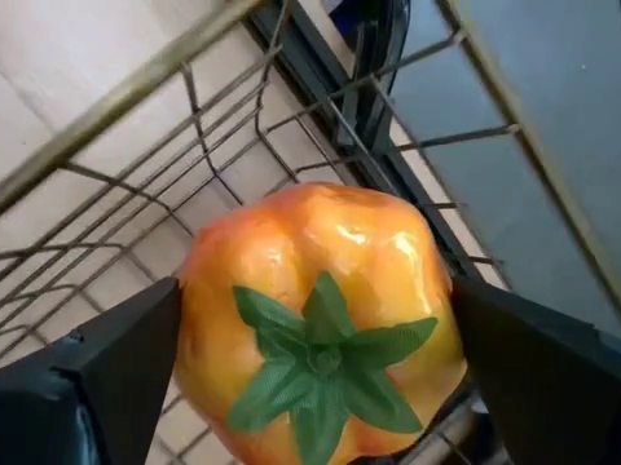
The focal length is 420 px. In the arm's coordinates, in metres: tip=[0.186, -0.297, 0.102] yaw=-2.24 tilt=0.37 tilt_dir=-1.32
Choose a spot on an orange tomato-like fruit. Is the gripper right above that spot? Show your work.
Orange tomato-like fruit: pixel (316, 328)
Spot straight below the gripper: (315, 305)
Offset right in the picture: about -0.005 m
Offset up in the picture: about -0.002 m
Picture right, in the arm's axes = (cos(yaw), sin(yaw)) = (cos(-2.24), sin(-2.24)) = (-0.620, -0.784)
Picture up, in the arm's axes = (-sin(yaw), cos(yaw)) = (0.784, -0.620)
Move = offset right * picture right + offset up * picture up = -0.005 * (-0.620, -0.784) + (-0.002) * (0.784, -0.620) = (0.002, 0.005) m
Target = tip + move = (0.186, -0.297) + (0.002, 0.005) = (0.188, -0.292) m
Distance to move = sqrt(0.002^2 + 0.005^2) = 0.005 m
Lined up (within 0.02 m)? 0.005 < 0.02, so yes
